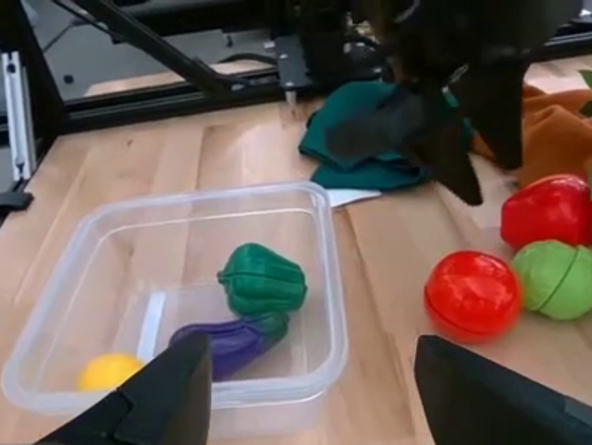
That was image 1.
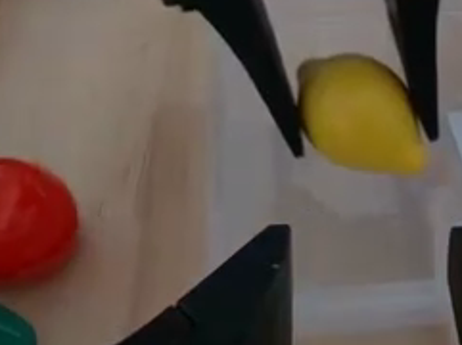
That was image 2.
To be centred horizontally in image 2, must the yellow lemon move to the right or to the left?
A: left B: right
A
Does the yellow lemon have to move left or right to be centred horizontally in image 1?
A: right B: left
A
